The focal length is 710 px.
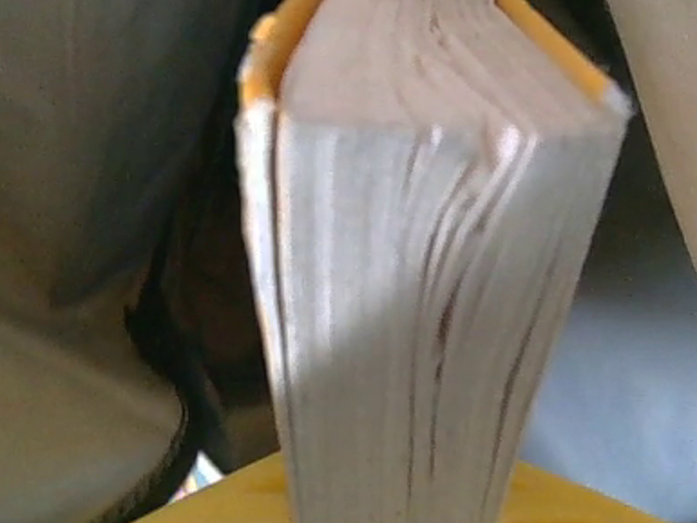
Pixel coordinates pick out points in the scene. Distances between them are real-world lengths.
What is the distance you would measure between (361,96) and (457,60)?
0.01 m

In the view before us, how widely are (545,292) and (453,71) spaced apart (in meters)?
0.02

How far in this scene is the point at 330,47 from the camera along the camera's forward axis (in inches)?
2.08

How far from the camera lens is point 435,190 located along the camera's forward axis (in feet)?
0.15

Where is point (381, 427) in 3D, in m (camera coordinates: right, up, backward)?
(0.002, -0.012, -0.052)

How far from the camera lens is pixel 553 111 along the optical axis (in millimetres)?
47

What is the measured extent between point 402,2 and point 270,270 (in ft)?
0.09

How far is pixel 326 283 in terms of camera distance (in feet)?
0.16

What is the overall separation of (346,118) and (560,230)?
0.65 inches

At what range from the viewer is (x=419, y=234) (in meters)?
0.05

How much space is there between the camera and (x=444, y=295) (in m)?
0.05

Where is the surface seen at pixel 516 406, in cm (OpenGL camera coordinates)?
(1.3, -1.1, -5.3)

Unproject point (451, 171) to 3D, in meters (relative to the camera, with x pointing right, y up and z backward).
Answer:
(0.007, 0.006, -0.044)

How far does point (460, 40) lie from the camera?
55 mm

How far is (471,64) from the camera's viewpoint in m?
0.05

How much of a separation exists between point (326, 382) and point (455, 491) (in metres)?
0.01

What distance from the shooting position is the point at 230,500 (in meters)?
0.08
